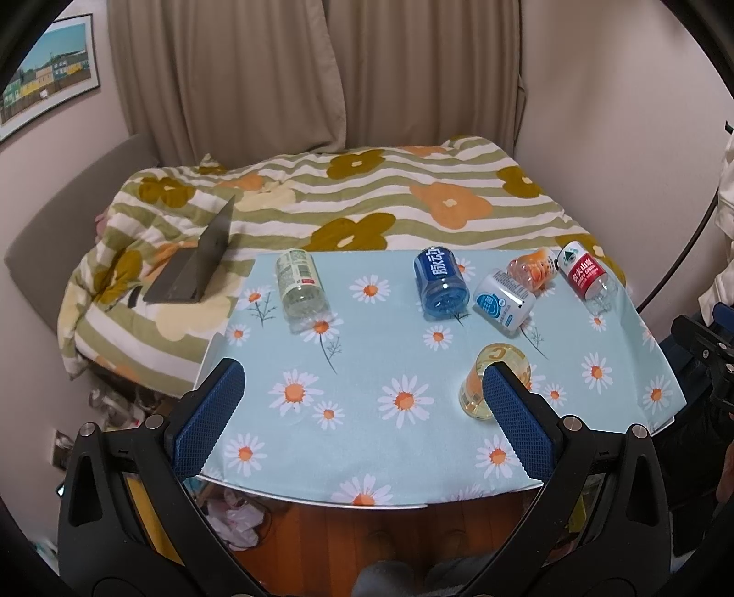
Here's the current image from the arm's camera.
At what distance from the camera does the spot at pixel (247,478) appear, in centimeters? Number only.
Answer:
23.8
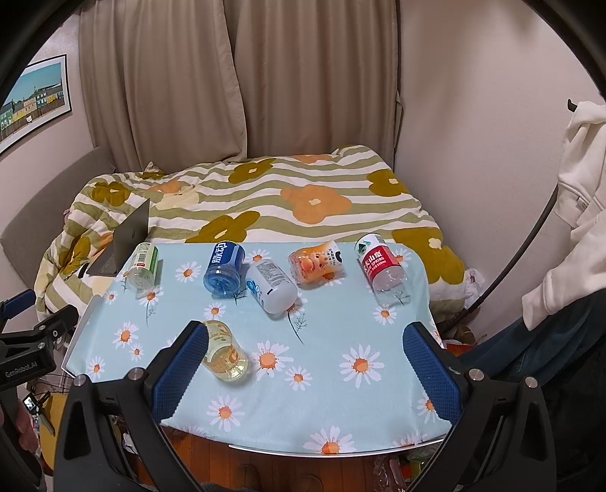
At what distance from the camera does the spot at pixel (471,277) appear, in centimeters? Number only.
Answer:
71.4
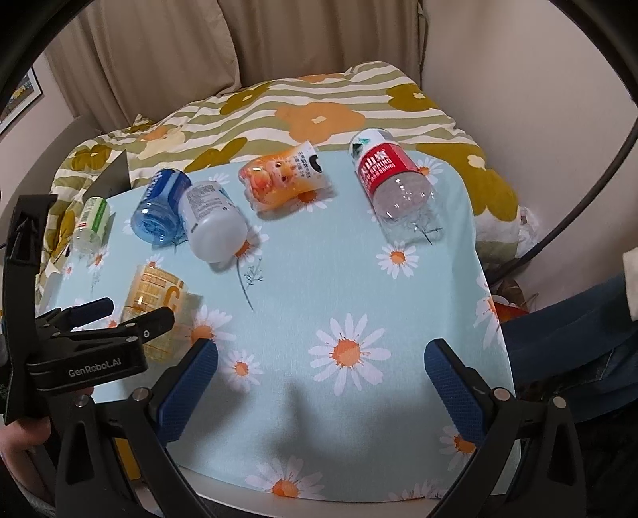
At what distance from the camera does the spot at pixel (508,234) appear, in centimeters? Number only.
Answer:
36.0
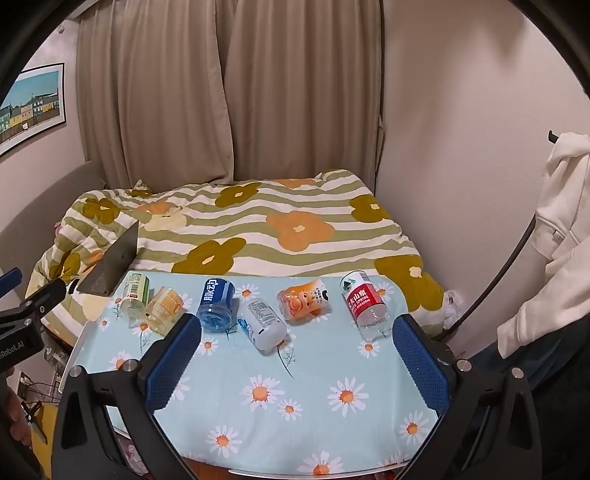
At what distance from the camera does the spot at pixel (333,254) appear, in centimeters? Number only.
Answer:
83.0
